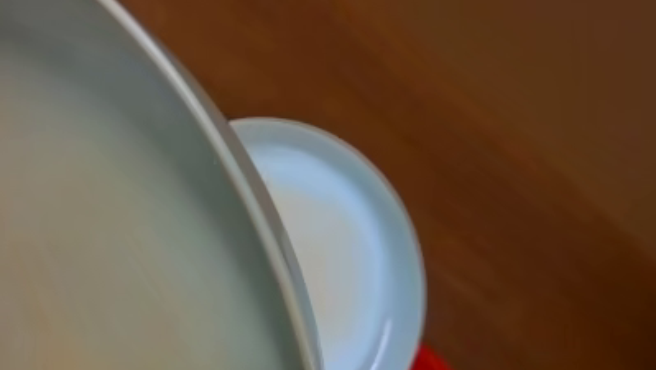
Work out which of the point at x=378, y=150 and the point at x=46, y=328 is closer to the camera.
Answer: point at x=46, y=328
How far off is the point at x=533, y=109 from whoever took this picture (centimetres)? Leave out the unit.
Answer: 47.2
Camera-to-point at x=323, y=244 range (centimetres)? Leave out the unit.
Answer: 31.8
Which has the larger distance to the camera, the point at x=602, y=180 or the point at x=413, y=323?
Answer: point at x=602, y=180
Camera distance of the point at x=543, y=81 (centimetres)? Leave out the unit.
Answer: 44.9
Distance from the point at x=323, y=244 to the point at x=533, y=109 (centimetres)? Leave out the unit.
Answer: 26.0
